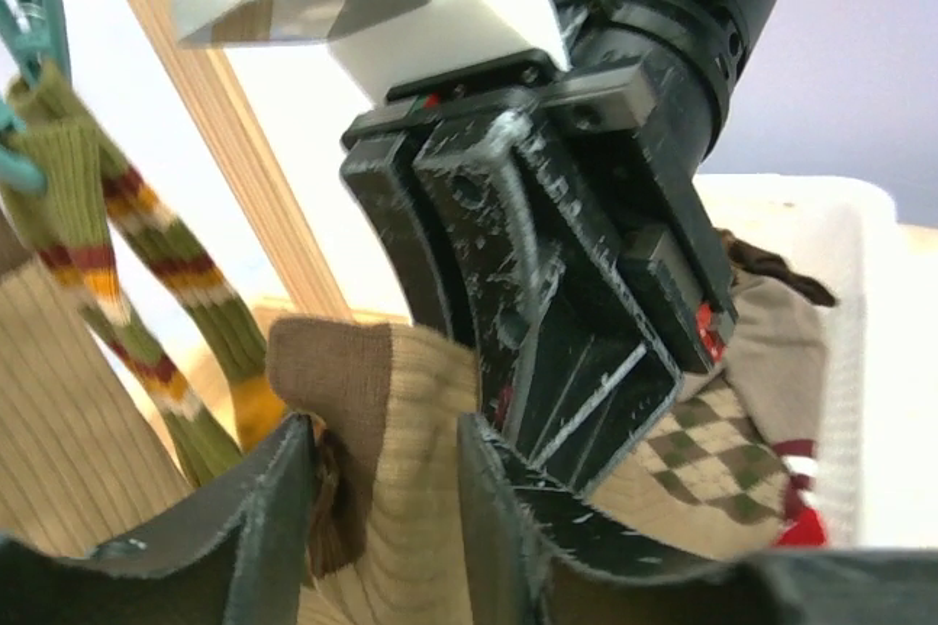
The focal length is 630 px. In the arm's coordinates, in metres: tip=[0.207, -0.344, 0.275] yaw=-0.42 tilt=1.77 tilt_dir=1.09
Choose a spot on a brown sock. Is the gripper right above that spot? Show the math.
Brown sock: pixel (397, 409)
Going straight down, the gripper lands at: (384, 430)
Offset right in the image ≈ 0.004 m
Offset up in the image ≈ 0.003 m
Image right, in the arm's axes = (cos(yaw), sin(yaw)) = (cos(-0.42), sin(-0.42)) = (0.913, -0.408)
Image up, in the arm's axes = (-sin(yaw), cos(yaw)) = (0.408, 0.913)
Move = offset right * image right + offset up * image up = 0.004 * (0.913, -0.408) + 0.003 * (0.408, 0.913) = (0.005, 0.001) m
Target = tip + move = (0.207, -0.344) + (0.005, 0.001) = (0.212, -0.343) m
Distance to move = sqrt(0.005^2 + 0.001^2) = 0.005 m
Lined up (within 0.02 m)? 0.005 < 0.02, so yes
